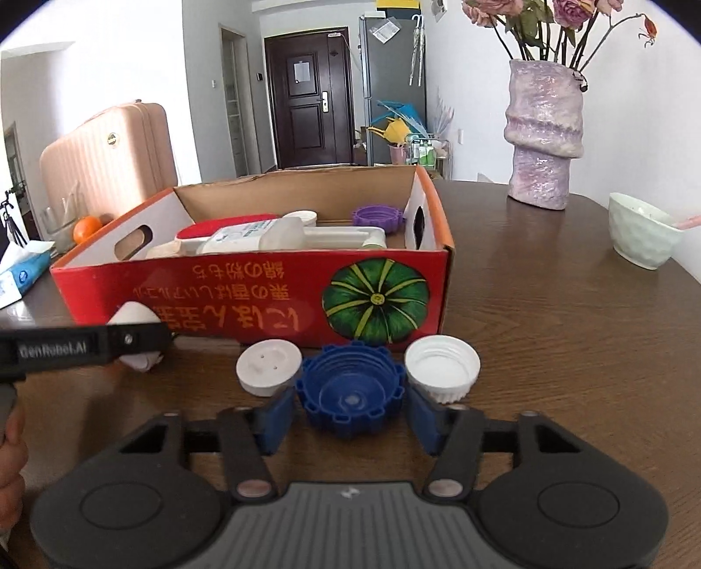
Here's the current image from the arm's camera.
Q1. Which one is closer up, pixel (282, 50) or pixel (187, 132)?
A1. pixel (187, 132)

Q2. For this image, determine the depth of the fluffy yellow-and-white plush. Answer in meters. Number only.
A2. Not in this picture

Q3. Compare pixel (275, 61) with the table at (568, 341): which one is closer to the camera?
A3. table at (568, 341)

Q4. Kindly provide the distance between pixel (139, 178) and pixel (394, 476). Answer in meters. Number only.
A4. 0.60

Q5. Where in the image can you see a blue cap?
A5. (350, 389)

